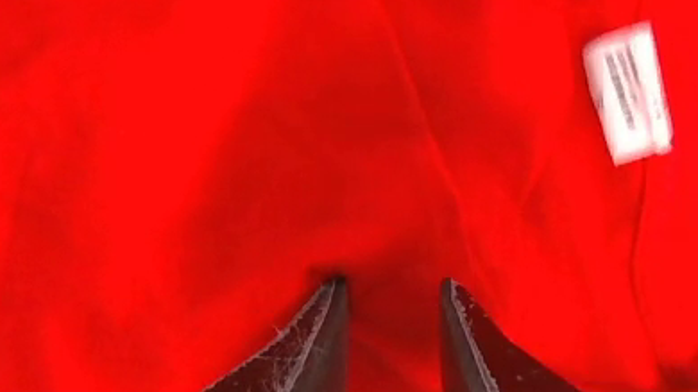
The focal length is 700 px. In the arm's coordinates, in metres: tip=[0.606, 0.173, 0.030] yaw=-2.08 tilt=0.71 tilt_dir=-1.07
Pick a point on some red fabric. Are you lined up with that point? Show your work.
Red fabric: pixel (194, 45)
Going straight down, the gripper lands at: (381, 290)
Offset right in the image ≈ -0.033 m
Offset up in the image ≈ 0.053 m
Image right, in the arm's axes = (cos(yaw), sin(yaw)) = (cos(-2.08), sin(-2.08)) = (-0.487, -0.873)
Image up, in the arm's axes = (-sin(yaw), cos(yaw)) = (0.873, -0.487)
Move = offset right * image right + offset up * image up = -0.033 * (-0.487, -0.873) + 0.053 * (0.873, -0.487) = (0.062, 0.003) m
Goal = tip + move = (0.606, 0.173) + (0.062, 0.003) = (0.668, 0.176) m
Distance to move = sqrt(0.062^2 + 0.003^2) = 0.062 m
Lined up (within 0.02 m)? 0.062 >= 0.02, so no
